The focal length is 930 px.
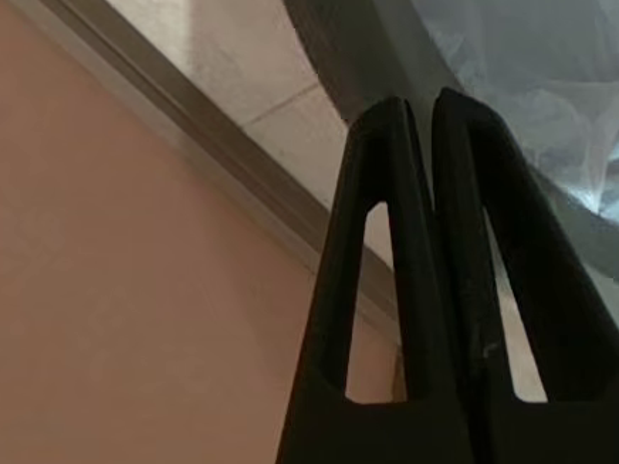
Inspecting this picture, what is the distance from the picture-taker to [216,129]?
554 mm

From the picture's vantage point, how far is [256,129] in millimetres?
565

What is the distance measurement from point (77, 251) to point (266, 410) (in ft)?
0.441

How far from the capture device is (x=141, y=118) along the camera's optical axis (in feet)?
1.671

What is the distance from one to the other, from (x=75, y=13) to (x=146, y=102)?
0.061 meters

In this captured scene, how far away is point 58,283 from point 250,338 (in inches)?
4.81

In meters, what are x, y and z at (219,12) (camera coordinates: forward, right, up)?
(0.509, -0.050, 0.123)

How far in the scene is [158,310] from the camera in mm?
467

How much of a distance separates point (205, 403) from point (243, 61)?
0.194 meters

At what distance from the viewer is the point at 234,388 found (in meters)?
0.487

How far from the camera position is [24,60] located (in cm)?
46.0

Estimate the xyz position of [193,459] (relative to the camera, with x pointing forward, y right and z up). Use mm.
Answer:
(450, -55, -108)

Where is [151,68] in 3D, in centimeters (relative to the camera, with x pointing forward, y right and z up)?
(52.9, -9.1, 9.4)

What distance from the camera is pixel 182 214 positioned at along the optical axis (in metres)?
0.506

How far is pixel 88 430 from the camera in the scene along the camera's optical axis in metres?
0.410

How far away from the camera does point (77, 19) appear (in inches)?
19.54
